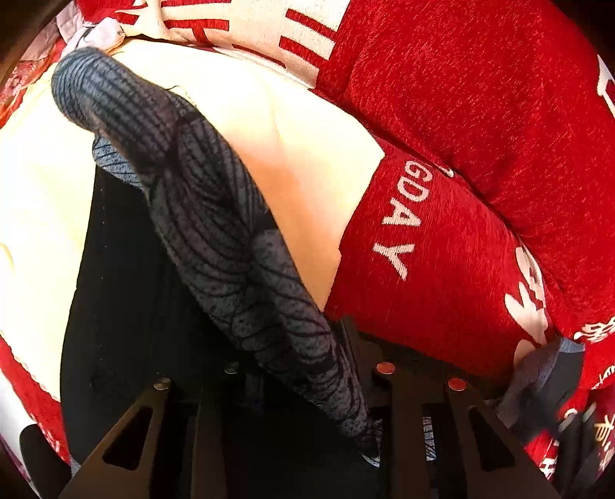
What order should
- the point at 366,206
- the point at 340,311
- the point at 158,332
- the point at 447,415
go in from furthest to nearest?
the point at 366,206, the point at 340,311, the point at 158,332, the point at 447,415

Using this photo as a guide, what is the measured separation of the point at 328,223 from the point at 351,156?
6.7 centimetres

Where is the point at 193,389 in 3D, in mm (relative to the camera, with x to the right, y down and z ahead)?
(-41, 46, 69)

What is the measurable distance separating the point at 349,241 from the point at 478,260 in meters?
0.144

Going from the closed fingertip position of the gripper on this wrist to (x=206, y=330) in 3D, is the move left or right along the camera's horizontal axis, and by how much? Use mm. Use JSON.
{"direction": "left", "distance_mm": 55}

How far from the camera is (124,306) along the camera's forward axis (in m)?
0.109

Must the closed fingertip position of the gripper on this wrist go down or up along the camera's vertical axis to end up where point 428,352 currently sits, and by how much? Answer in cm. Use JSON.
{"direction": "down", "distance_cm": 3.5}

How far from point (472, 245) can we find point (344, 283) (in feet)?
0.487

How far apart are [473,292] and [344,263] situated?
0.434ft

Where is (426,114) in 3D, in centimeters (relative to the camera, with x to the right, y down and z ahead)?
(11.2, -13.9, 17.5)

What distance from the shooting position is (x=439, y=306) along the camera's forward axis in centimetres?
16.9

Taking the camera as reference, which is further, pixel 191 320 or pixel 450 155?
pixel 450 155

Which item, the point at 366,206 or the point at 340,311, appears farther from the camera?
the point at 366,206

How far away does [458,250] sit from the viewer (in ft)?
0.628

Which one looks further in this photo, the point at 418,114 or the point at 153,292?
the point at 418,114

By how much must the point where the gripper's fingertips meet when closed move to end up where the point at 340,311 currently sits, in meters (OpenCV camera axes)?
(0.021, -0.002, 0.024)

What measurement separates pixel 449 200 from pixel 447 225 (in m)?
0.032

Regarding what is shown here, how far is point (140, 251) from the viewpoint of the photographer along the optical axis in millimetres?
119

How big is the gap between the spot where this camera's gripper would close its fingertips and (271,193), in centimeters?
8.2

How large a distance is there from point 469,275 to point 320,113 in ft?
0.667

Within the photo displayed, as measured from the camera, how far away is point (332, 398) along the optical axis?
77 mm

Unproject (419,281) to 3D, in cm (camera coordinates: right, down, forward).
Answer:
(8.7, 1.7, 17.2)

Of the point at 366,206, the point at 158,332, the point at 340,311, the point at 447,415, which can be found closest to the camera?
the point at 447,415

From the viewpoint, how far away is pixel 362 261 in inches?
6.64

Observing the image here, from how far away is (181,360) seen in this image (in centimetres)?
10.9

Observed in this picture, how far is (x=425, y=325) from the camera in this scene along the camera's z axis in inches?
6.35

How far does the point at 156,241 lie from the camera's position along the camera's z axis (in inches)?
4.81
